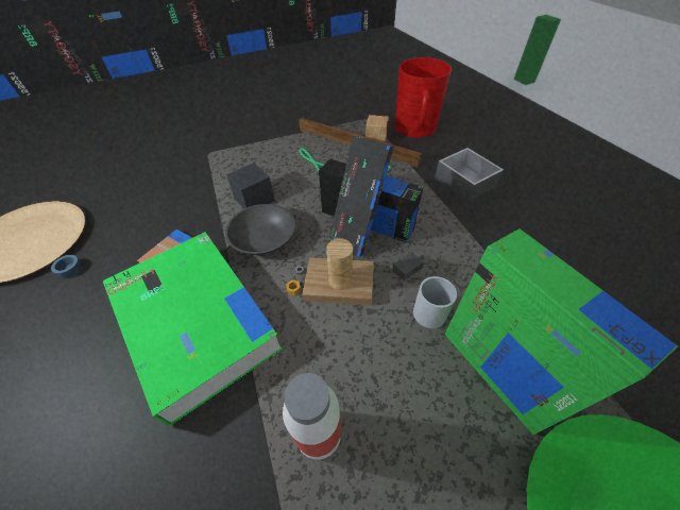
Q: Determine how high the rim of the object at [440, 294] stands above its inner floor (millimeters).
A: 44
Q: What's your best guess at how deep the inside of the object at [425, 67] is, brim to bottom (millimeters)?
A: 105
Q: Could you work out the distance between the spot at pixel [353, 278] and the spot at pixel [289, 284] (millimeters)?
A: 78
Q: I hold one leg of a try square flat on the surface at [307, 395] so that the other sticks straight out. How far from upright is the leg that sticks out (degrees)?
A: 0
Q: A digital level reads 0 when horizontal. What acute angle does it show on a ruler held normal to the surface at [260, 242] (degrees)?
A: 90
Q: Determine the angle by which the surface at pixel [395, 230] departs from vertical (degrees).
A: 0
